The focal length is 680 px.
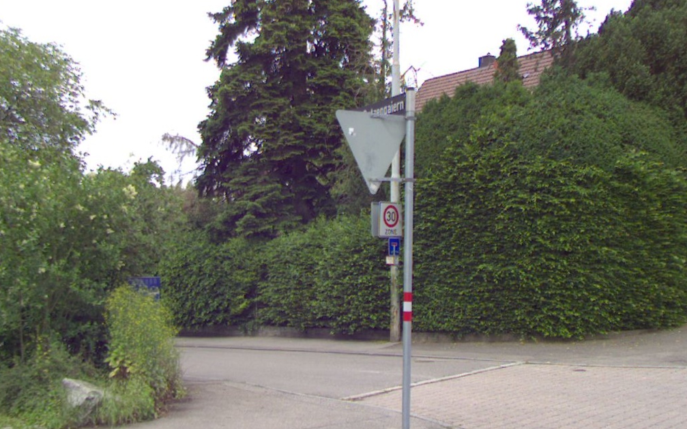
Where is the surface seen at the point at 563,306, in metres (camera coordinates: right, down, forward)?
(4.65, 1.92, 15.15)

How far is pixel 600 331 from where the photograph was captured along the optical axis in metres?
15.3

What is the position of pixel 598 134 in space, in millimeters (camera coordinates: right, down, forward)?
(5343, -1601, 15333)

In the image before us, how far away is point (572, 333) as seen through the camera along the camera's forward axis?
15.8 m

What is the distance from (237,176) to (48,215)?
13941mm

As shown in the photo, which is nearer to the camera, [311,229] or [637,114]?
[637,114]

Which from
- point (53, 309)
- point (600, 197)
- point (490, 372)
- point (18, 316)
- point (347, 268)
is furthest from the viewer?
point (347, 268)

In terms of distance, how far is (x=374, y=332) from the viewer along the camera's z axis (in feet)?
58.5

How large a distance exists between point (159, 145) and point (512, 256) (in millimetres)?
13901

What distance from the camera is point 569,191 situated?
15082mm

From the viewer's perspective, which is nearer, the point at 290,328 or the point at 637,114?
the point at 637,114

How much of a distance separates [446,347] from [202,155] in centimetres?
1219

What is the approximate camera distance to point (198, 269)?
22.2 metres

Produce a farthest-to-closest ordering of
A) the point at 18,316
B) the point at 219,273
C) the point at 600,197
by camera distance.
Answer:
the point at 219,273, the point at 600,197, the point at 18,316

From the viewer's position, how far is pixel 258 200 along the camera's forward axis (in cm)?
2119

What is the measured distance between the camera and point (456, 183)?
52.8 ft

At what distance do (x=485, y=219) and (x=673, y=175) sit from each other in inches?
162

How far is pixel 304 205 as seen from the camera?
2277cm

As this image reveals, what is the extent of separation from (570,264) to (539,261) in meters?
0.62

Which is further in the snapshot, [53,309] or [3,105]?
[3,105]

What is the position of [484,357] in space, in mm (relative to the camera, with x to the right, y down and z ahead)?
(2714, 2697, 13487)

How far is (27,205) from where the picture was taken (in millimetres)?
7664

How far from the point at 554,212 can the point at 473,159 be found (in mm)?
2033
